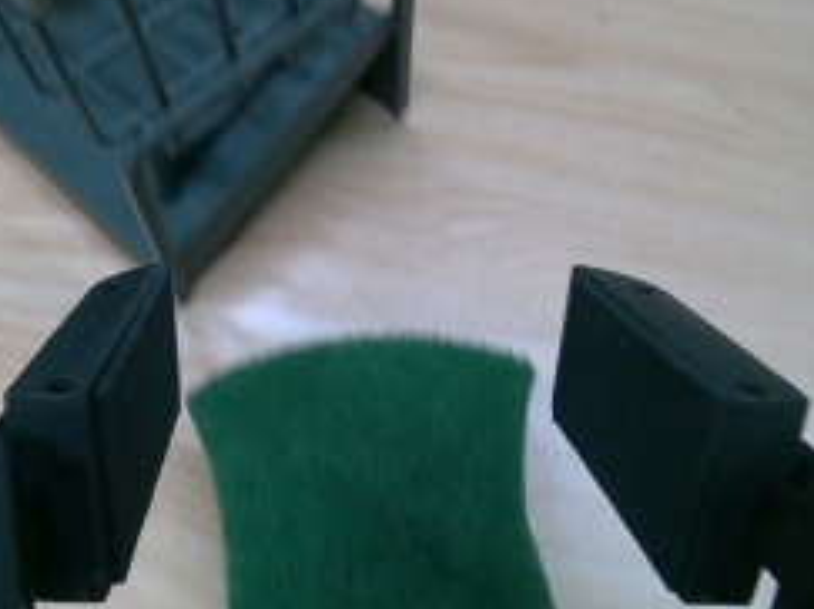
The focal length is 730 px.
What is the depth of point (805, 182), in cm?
20.0
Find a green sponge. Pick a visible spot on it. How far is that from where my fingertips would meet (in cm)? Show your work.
Where the fingertips would meet: at (367, 350), depth: about 11.2 cm
Green sponge: at (363, 429), depth: about 14.9 cm
Ahead = object depth - fingertip depth = 14.9 - 11.2 = 3.7 cm
Right of the fingertips: about 0.2 cm
Down from the fingertips: about 1.9 cm
Distance = sqrt(ahead^2 + right^2 + down^2) = sqrt(3.7^2 + 0.2^2 + 1.9^2) = 4.2 cm
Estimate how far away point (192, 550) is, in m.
0.168
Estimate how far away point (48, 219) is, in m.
0.221
